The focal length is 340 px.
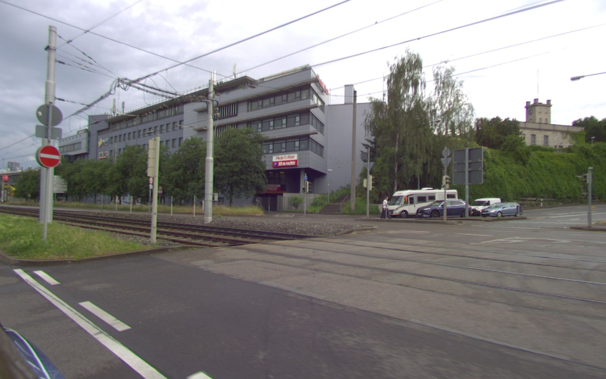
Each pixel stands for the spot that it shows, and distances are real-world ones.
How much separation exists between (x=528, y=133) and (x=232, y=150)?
60000 mm

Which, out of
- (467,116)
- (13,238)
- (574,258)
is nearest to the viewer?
(574,258)

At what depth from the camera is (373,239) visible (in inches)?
520

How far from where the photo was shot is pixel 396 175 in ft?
131

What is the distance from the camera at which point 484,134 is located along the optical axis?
58366 mm

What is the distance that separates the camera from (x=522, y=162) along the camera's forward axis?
5172 cm

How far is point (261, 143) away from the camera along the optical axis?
43.8 meters

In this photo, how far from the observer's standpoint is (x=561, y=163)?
55320mm

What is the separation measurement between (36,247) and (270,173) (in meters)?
53.1

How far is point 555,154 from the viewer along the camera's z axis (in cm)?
5727

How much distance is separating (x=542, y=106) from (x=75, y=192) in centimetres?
10300

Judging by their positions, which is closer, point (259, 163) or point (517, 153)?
point (259, 163)

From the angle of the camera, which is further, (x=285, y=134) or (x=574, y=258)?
(x=285, y=134)

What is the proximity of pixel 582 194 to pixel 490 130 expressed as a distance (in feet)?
55.0

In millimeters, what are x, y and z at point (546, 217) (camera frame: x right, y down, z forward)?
(23205, 2621, 32321)

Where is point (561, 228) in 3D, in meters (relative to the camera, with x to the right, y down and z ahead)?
(14.80, 2.16, 19.37)

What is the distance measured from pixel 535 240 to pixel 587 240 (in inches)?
90.1

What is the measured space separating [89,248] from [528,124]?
257 feet

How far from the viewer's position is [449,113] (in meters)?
38.1

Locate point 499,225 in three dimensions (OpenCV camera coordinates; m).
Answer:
(12.73, 2.26, 21.98)

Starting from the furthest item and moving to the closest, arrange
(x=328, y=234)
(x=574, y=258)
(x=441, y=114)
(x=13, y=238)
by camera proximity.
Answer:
(x=441, y=114)
(x=328, y=234)
(x=13, y=238)
(x=574, y=258)

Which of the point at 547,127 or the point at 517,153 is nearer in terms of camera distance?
the point at 517,153

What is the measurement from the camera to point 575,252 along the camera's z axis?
31.9ft
